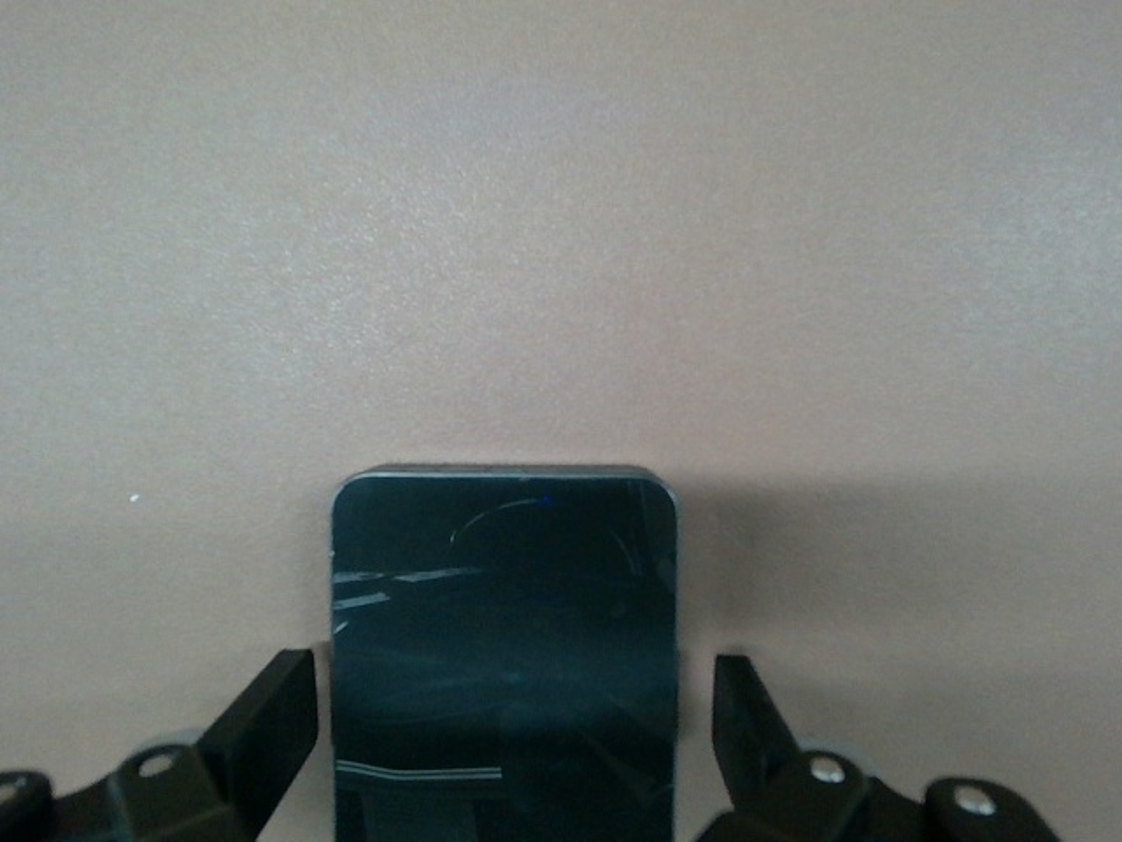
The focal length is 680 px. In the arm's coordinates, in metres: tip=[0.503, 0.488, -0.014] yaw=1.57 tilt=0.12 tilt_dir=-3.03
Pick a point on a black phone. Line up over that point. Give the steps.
Black phone: pixel (505, 651)
Spot straight below the gripper: (520, 670)
Gap right in the picture: about -0.001 m
Gap up in the picture: about 0.012 m
Picture right, in the arm's axes = (cos(yaw), sin(yaw)) = (cos(1.57), sin(1.57)) = (0.001, 1.000)
Picture up, in the arm's axes = (-sin(yaw), cos(yaw)) = (-1.000, 0.001)
Move = gap right * picture right + gap up * picture up = -0.001 * (0.001, 1.000) + 0.012 * (-1.000, 0.001) = (-0.012, -0.001) m
Target = tip + move = (0.503, 0.488) + (-0.012, -0.001) = (0.491, 0.487) m
Length of the move = sqrt((-0.012)^2 + (-0.001)^2) = 0.012 m
Lined up already (within 0.02 m)? 0.012 < 0.02, so yes
